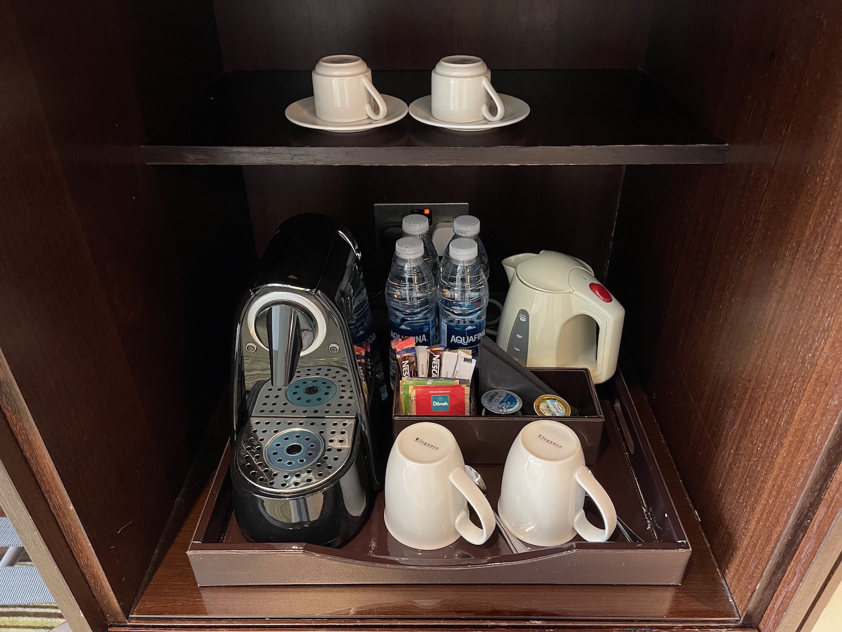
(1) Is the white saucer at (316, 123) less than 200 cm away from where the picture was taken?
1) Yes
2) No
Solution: 1
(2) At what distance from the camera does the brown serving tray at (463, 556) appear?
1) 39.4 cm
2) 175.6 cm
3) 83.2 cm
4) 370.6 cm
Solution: 3
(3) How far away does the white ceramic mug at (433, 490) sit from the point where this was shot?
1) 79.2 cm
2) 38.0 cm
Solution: 1
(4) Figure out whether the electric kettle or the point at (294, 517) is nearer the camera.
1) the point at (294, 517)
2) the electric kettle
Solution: 1
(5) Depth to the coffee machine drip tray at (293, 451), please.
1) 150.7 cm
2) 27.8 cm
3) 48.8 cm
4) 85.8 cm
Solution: 4
